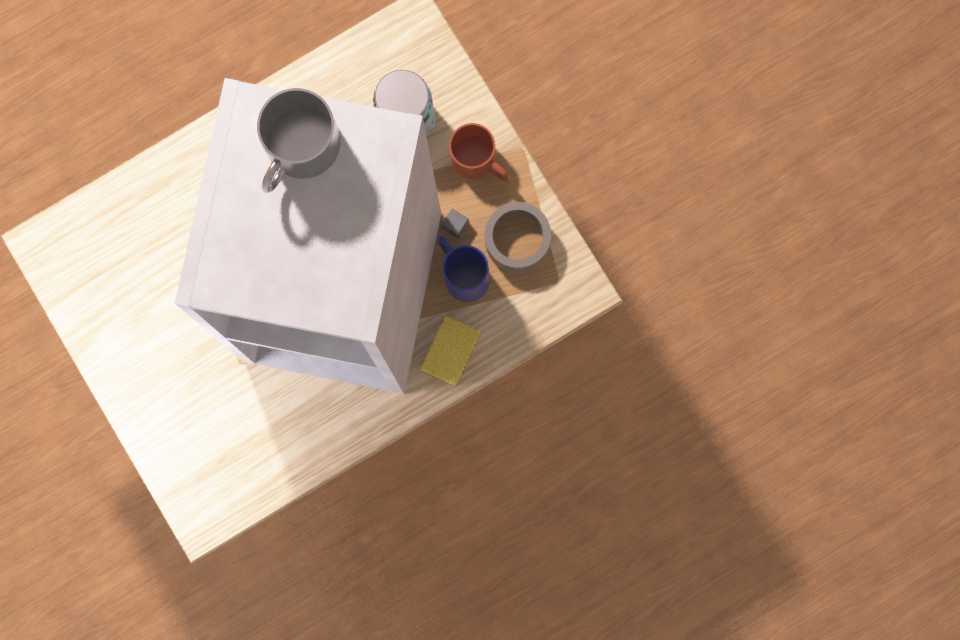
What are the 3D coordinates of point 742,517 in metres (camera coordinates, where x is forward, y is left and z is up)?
(3.490, -0.478, -0.360)

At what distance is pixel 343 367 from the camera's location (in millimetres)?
2873

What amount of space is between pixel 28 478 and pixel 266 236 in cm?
140.0

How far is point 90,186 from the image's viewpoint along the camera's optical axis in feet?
9.641

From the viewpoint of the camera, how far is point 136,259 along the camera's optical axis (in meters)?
2.921

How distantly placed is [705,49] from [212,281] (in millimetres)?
1580

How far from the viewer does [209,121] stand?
9.677 ft

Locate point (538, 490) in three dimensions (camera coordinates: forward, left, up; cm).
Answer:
(350.4, -10.7, -31.2)

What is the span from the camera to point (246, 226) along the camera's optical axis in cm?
231.1

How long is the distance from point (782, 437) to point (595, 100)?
719 mm

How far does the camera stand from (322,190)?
2.316m

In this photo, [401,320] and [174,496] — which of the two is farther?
[174,496]

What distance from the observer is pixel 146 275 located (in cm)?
291.8

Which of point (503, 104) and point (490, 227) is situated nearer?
point (490, 227)

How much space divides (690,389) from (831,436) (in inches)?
10.66

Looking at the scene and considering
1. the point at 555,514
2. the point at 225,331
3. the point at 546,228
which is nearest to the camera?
the point at 225,331

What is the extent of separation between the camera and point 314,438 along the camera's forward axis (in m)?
2.878
